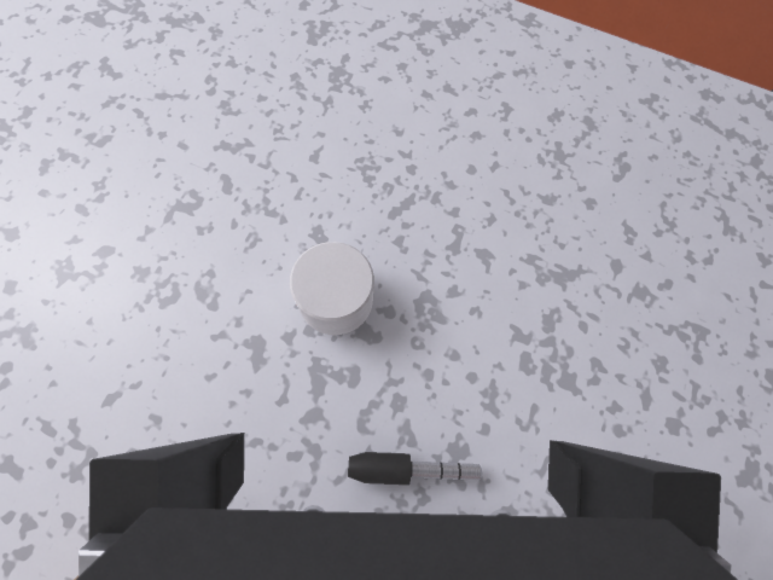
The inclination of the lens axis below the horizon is 71 degrees.
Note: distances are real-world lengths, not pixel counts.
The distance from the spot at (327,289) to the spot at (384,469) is 76 mm.
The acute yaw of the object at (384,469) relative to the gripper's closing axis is 1 degree.
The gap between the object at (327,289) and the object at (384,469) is 52 mm.
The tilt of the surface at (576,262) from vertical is 90 degrees.
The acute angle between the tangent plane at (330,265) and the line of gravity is 90 degrees.
